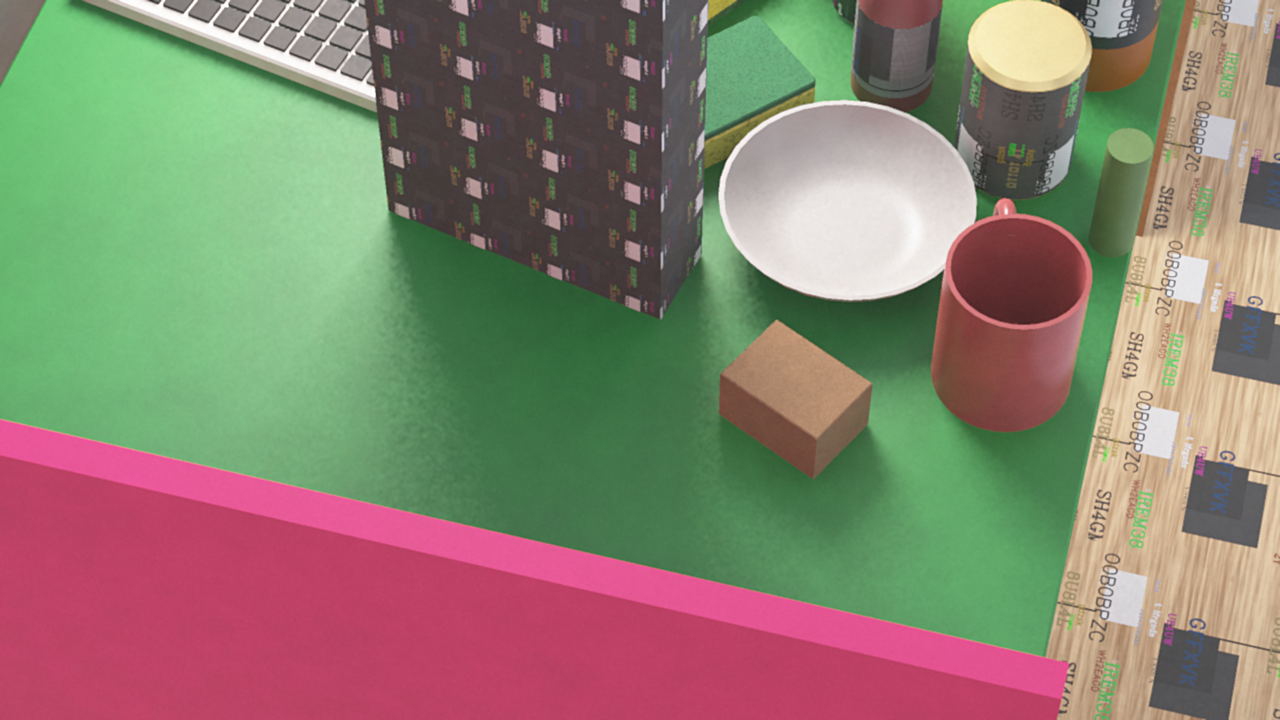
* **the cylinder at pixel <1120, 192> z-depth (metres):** 1.71
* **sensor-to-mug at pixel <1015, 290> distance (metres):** 1.70
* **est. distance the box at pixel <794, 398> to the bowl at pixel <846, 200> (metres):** 0.19
